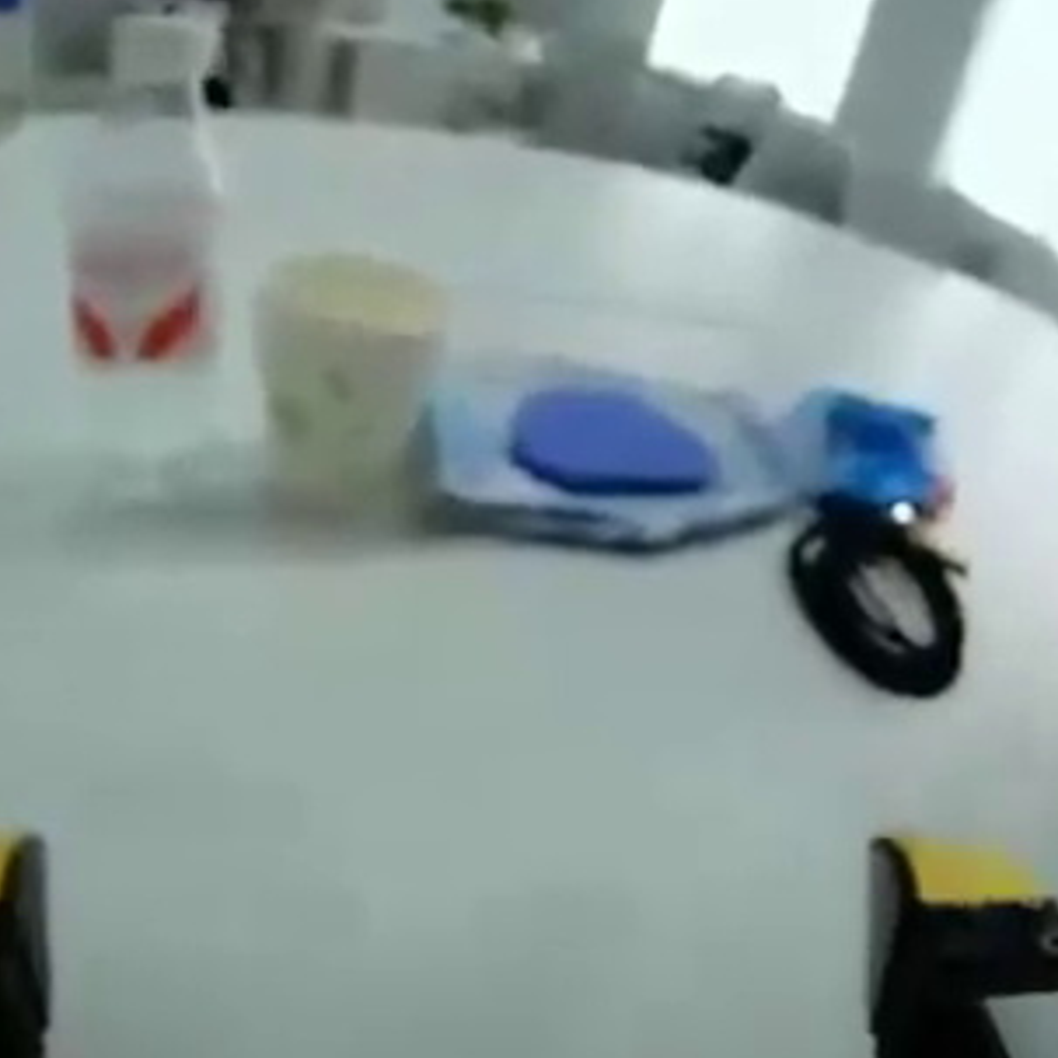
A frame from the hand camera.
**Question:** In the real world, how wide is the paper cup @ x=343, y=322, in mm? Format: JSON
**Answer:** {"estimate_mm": 60}

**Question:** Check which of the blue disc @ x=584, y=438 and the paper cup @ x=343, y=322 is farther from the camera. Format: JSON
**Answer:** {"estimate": "blue disc"}

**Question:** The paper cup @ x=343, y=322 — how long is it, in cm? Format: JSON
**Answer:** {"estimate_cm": 9.4}

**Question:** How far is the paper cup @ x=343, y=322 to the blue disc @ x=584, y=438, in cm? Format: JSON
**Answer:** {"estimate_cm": 14.5}

